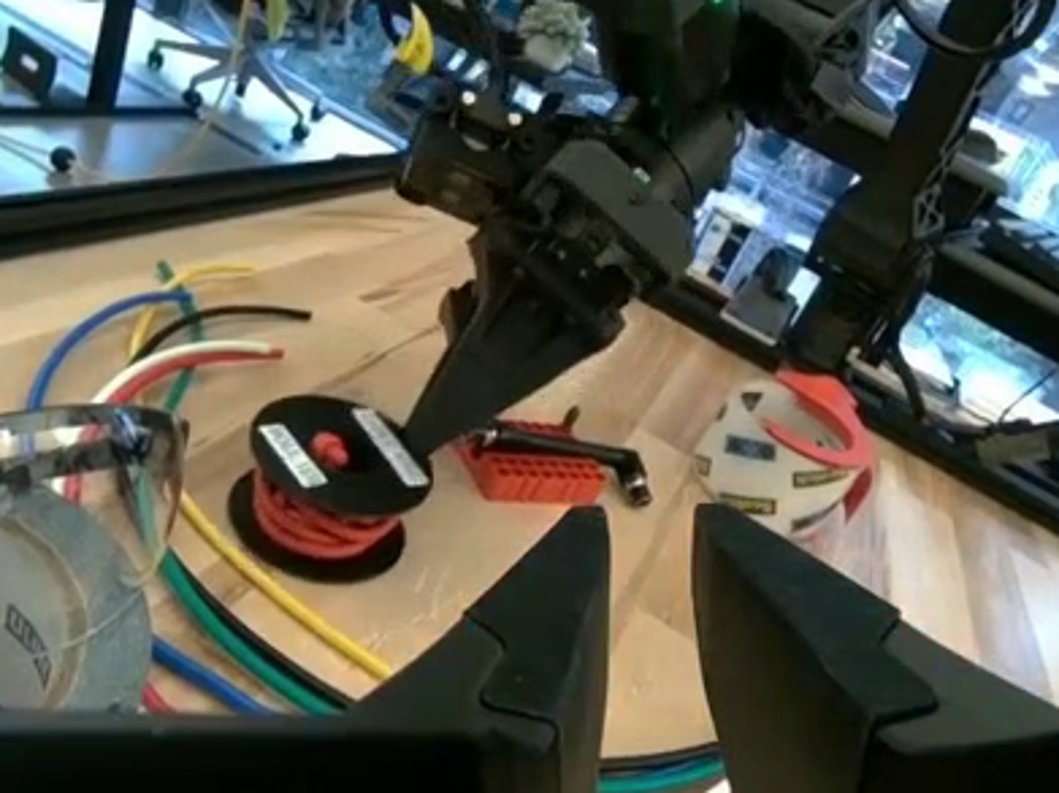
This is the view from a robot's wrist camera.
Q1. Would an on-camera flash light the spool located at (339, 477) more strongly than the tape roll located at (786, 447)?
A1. Yes.

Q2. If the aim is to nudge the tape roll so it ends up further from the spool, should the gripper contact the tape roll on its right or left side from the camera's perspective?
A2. Left.

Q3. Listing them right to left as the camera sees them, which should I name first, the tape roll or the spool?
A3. The tape roll.

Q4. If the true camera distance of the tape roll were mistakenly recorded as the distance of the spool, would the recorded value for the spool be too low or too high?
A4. Too high.

